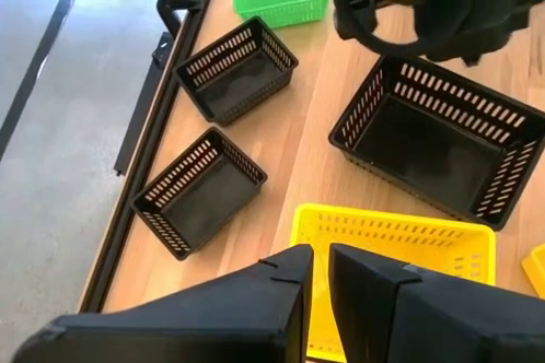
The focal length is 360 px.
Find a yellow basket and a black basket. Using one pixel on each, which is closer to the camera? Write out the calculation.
Yellow basket: pixel (447, 246), depth ≈ 30.3 cm
Black basket: pixel (435, 131), depth ≈ 35.8 cm
Compare the depths: 30.3 < 35.8
Closer: yellow basket
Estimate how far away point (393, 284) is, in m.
0.065
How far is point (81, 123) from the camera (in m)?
1.581
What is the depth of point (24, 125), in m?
1.615
